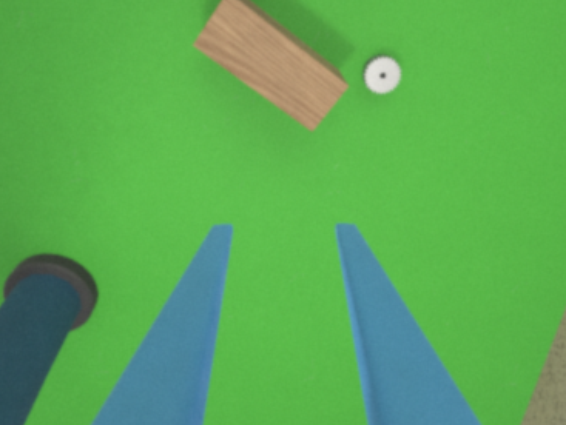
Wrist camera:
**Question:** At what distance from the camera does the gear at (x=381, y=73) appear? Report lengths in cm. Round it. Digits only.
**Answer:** 44

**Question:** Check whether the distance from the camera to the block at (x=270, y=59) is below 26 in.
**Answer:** yes

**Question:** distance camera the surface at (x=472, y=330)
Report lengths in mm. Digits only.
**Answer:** 575

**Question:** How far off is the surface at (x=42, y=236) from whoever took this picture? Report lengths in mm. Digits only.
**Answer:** 503

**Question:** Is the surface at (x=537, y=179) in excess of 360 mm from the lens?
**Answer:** yes

